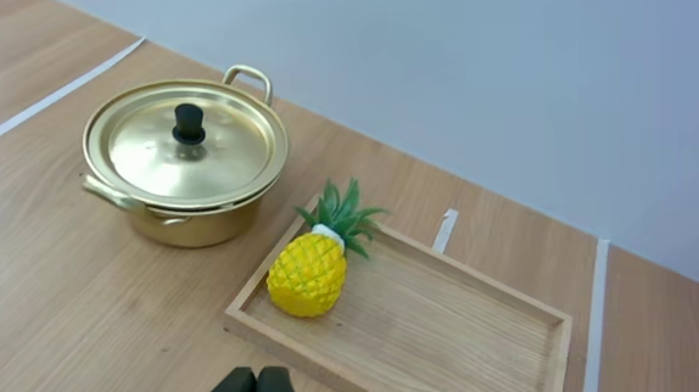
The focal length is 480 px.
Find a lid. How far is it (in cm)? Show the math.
Position in the image: (175, 144)
Edge pixels: (90, 166), (283, 125)
Span in the image = sqrt((283 - 90)^2 + (166 - 125)^2) = 197 px
True span ≈ 16.8 cm
Distance = focal length * true span / span in the image = 480 * 16.8 / 197 = 40.9 cm
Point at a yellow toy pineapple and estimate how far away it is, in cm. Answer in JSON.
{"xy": [305, 281], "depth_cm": 34.9}
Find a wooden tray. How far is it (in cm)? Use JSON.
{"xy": [453, 354], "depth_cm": 39.4}
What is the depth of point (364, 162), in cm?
53.9
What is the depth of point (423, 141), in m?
0.54
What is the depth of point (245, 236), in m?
0.45
